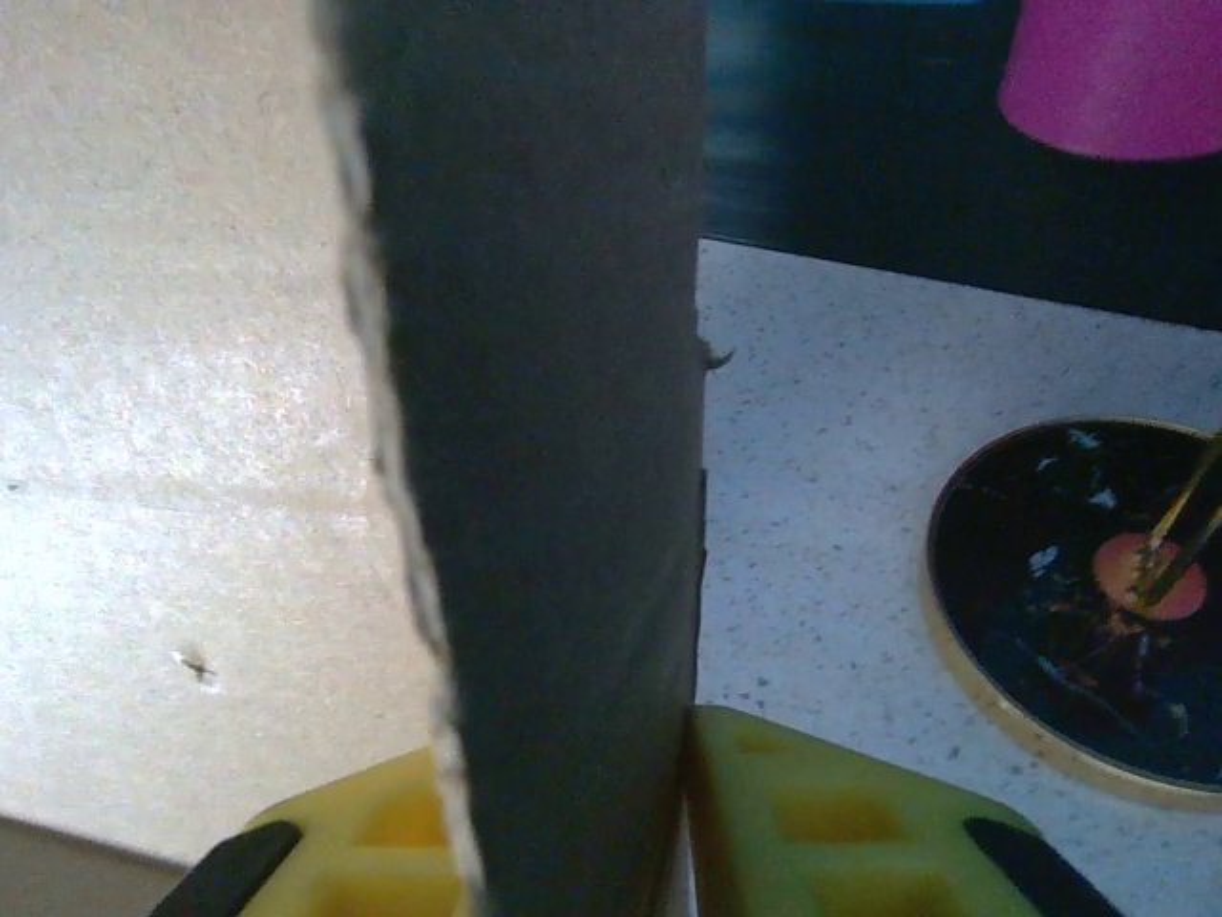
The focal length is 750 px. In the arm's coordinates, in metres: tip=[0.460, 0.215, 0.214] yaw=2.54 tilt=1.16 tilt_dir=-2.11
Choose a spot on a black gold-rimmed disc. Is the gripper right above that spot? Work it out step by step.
Black gold-rimmed disc: pixel (1087, 602)
Spot straight below the gripper: below the picture
Offset right in the picture ≈ 0.147 m
Offset up in the picture ≈ 0.102 m
Picture right, in the arm's axes = (cos(yaw), sin(yaw)) = (cos(2.54), sin(2.54)) = (-0.824, 0.566)
Picture up, in the arm's axes = (-sin(yaw), cos(yaw)) = (-0.566, -0.824)
Move = offset right · picture right + offset up · picture up = 0.147 · (-0.824, 0.566) + 0.102 · (-0.566, -0.824) = (-0.179, -0.001) m
New position = tip + move = (0.460, 0.215) + (-0.179, -0.001) = (0.281, 0.214) m
Distance to move = √((-0.179)² + (-0.001)²) = 0.179 m
Lined up (within 0.02 m)? 0.179 ≥ 0.02, so no
